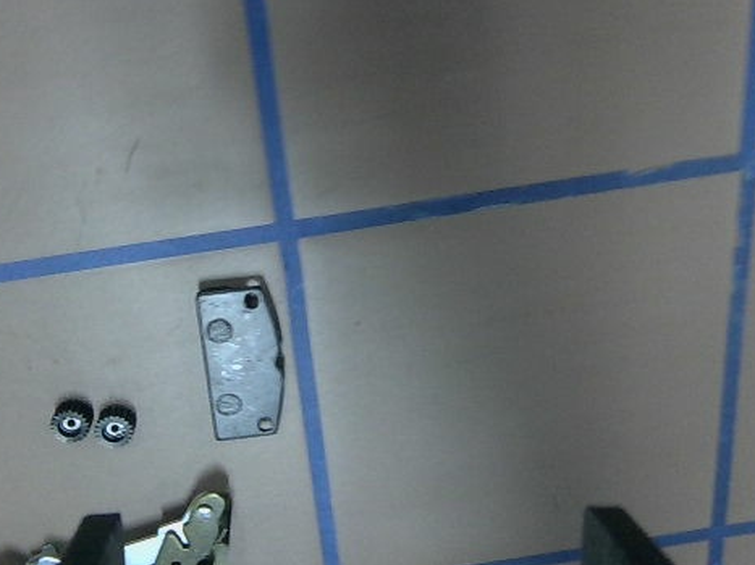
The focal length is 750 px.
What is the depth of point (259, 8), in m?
0.347
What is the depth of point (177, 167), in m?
0.371
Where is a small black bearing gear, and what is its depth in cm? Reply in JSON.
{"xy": [71, 417], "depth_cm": 40.9}
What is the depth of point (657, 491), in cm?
45.7
